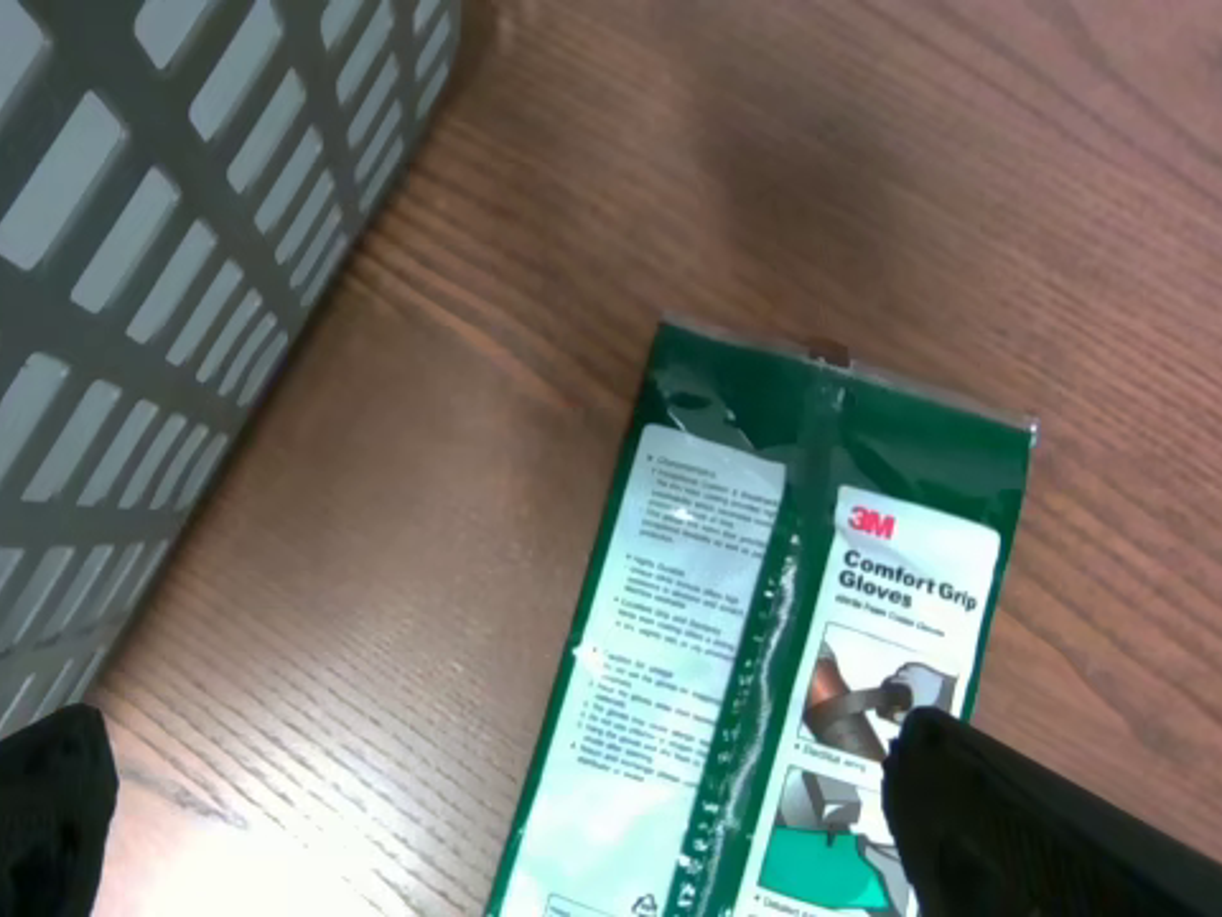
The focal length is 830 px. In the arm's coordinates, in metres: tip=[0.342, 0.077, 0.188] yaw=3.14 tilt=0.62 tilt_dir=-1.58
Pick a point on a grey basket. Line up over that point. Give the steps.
Grey basket: pixel (29, 199)
Going straight down, the gripper lands at: (489, 648)
Gap right in the picture ≈ -0.064 m
Gap up in the picture ≈ 0.070 m
Picture right, in the arm's axes = (cos(yaw), sin(yaw)) = (cos(3.14), sin(3.14)) = (-1.000, 0.002)
Picture up, in the arm's axes = (-sin(yaw), cos(yaw)) = (-0.002, -1.000)
Move = gap right * picture right + gap up * picture up = -0.064 * (-1.000, 0.002) + 0.070 * (-0.002, -1.000) = (0.064, -0.070) m
Target = tip + move = (0.342, 0.077) + (0.064, -0.070) = (0.406, 0.007) m
Distance to move = sqrt(0.064^2 + (-0.070)^2) = 0.095 m
Lined up to begin with (within 0.02 m)? 0.095 >= 0.02, so no
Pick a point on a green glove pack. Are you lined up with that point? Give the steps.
Green glove pack: pixel (805, 546)
Going straight down, the gripper lands at: (489, 648)
Gap right in the picture ≈ 0.106 m
Gap up in the picture ≈ 0.035 m
Picture right, in the arm's axes = (cos(yaw), sin(yaw)) = (cos(3.14), sin(3.14)) = (-1.000, 0.002)
Picture up, in the arm's axes = (-sin(yaw), cos(yaw)) = (-0.002, -1.000)
Move = gap right * picture right + gap up * picture up = 0.106 * (-1.000, 0.002) + 0.035 * (-0.002, -1.000) = (-0.106, -0.035) m
Target = tip + move = (0.342, 0.077) + (-0.106, -0.035) = (0.236, 0.042) m
Distance to move = sqrt((-0.106)^2 + (-0.035)^2) = 0.112 m
Lined up (within 0.02 m)? 0.112 >= 0.02, so no
